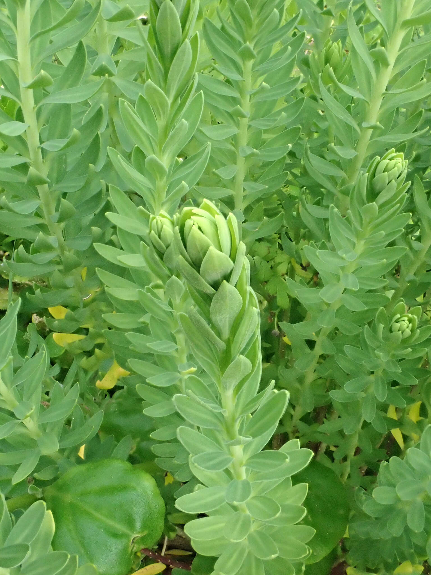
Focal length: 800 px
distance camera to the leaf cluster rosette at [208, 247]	302 millimeters
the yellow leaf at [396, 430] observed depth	527 millimeters
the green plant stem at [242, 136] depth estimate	465 millimeters
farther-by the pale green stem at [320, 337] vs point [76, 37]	82 millimeters
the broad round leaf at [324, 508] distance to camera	479 millimeters
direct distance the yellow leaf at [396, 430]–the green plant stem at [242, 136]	218 millimeters
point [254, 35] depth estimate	436 millimeters
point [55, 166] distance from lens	444 millimeters
